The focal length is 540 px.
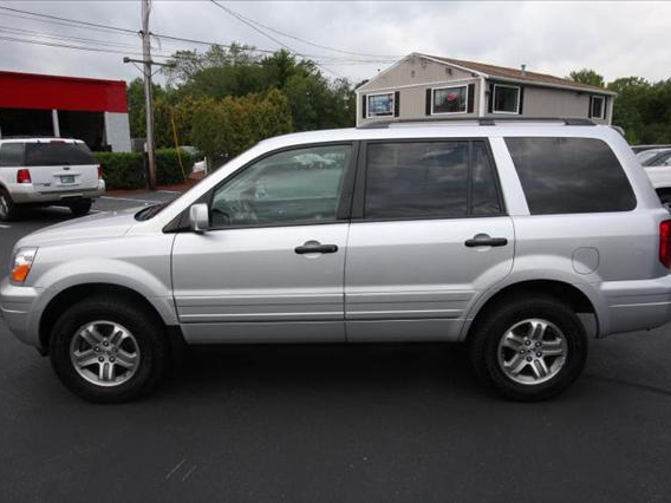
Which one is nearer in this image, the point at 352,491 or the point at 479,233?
the point at 352,491

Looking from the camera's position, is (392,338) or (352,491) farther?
(392,338)

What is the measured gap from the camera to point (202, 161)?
3303 centimetres

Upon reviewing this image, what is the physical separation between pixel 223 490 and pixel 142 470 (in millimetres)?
514

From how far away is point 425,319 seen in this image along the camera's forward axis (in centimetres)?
348

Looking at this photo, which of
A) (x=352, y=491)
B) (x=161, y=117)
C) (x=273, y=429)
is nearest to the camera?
(x=352, y=491)

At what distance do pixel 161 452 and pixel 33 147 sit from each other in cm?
1068

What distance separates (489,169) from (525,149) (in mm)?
277

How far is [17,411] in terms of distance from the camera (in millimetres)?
3646

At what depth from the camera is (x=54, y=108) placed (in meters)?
24.7

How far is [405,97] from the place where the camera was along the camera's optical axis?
1284 inches

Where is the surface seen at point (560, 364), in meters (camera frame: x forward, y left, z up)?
(3.55, -1.48, -0.74)

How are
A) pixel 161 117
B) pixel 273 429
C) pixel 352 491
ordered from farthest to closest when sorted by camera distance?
pixel 161 117 → pixel 273 429 → pixel 352 491

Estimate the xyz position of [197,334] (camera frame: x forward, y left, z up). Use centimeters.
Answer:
(360, 91, -55)

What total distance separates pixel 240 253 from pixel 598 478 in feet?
7.77

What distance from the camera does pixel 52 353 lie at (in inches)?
142

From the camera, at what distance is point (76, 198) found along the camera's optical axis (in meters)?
12.1

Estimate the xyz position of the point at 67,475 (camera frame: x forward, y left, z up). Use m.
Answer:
(2.93, 1.43, -1.20)

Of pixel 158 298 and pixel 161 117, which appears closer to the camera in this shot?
pixel 158 298

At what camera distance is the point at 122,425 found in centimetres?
343

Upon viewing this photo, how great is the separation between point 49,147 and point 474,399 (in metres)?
11.3

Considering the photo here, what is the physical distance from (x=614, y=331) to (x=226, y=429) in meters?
2.57

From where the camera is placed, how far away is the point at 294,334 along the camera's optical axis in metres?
3.56
